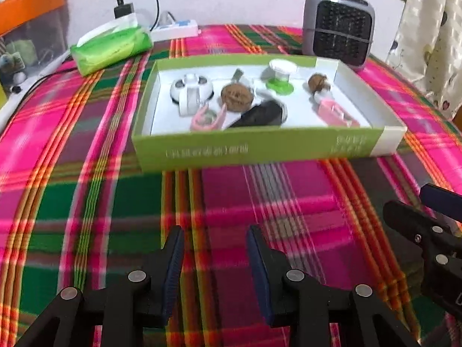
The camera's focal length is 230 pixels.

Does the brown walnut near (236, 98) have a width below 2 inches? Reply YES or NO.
YES

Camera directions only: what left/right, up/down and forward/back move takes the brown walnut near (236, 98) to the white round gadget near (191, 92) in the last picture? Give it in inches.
1.7 inches to the left, 0.2 inches up, 0.2 inches back

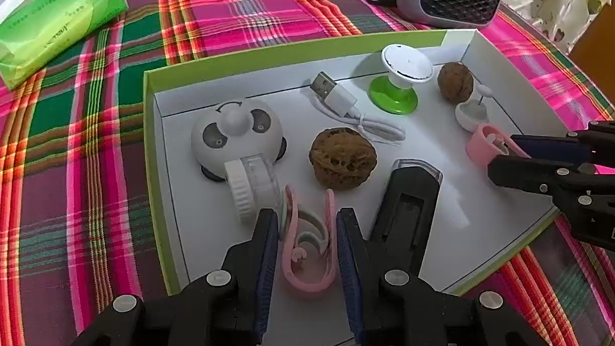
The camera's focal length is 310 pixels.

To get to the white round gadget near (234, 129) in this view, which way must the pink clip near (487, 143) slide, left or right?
Left

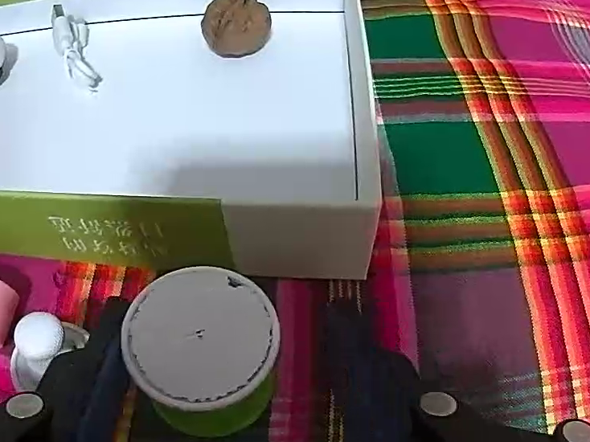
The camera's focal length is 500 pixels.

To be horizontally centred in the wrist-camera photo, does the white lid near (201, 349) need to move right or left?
Right

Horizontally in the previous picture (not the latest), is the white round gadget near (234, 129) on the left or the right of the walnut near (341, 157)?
Left

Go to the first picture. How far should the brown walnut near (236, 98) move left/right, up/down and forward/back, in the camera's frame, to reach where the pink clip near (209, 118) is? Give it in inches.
1.0 inches to the left, 0.8 inches down, 0.1 inches back

